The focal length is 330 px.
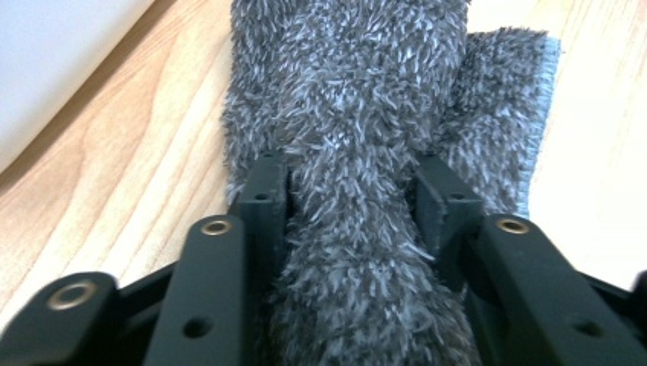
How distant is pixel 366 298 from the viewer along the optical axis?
0.072 meters

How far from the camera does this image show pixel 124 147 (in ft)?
0.411

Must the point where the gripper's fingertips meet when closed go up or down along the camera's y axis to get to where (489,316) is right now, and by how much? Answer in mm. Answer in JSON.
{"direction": "down", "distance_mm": 31}

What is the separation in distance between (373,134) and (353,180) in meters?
0.014

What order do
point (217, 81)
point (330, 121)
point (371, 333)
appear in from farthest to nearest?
point (217, 81) > point (330, 121) > point (371, 333)

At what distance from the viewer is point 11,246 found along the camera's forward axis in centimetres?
11.2

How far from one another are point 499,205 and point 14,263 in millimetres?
155

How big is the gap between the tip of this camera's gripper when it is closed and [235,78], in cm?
4.6

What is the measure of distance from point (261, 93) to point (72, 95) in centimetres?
7.7

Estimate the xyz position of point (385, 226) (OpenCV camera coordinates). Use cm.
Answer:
(1.5, 1.0, 8.0)

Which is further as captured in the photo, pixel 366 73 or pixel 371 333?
pixel 366 73

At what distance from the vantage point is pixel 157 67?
13.9cm

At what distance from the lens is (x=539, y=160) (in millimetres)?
115

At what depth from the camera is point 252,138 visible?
105 millimetres

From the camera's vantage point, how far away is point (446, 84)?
100mm

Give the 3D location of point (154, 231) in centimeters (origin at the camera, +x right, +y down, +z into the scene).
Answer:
(-5.8, 1.6, 11.3)

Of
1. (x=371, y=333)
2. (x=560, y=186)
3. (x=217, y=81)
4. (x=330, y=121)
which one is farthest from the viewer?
(x=217, y=81)

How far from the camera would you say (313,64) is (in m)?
0.097

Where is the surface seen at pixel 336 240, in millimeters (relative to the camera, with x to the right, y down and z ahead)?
(3, 14, 79)

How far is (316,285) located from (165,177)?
76 millimetres

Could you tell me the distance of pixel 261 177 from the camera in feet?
0.284

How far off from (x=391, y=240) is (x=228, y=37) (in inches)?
4.61

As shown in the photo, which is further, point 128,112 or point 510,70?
point 128,112

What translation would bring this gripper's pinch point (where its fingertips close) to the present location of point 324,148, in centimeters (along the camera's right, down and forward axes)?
(-0.5, -0.5, -2.0)

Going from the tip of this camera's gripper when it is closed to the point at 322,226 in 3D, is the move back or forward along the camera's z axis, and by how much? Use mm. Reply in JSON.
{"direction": "back", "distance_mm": 26}

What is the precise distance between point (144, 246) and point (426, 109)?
101 mm

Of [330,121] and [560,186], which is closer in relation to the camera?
[330,121]
